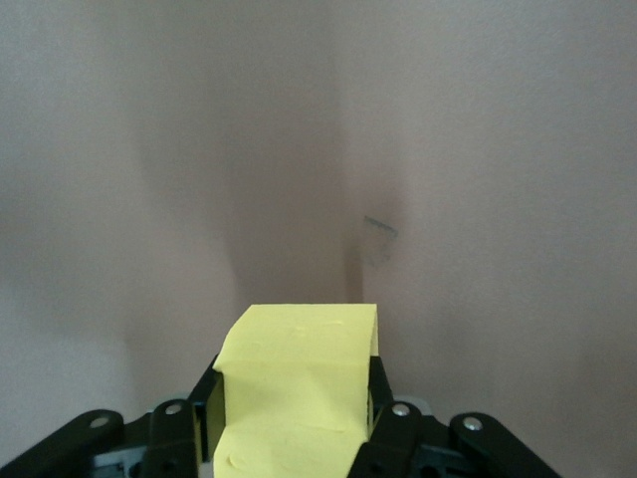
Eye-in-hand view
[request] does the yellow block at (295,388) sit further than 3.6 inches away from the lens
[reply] Yes.
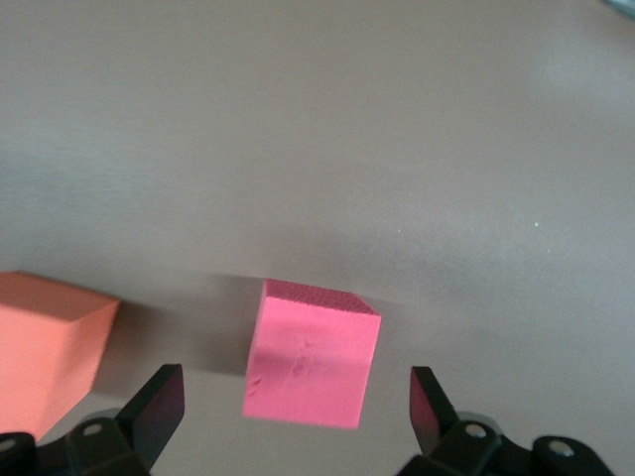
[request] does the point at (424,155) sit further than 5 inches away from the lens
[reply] Yes.
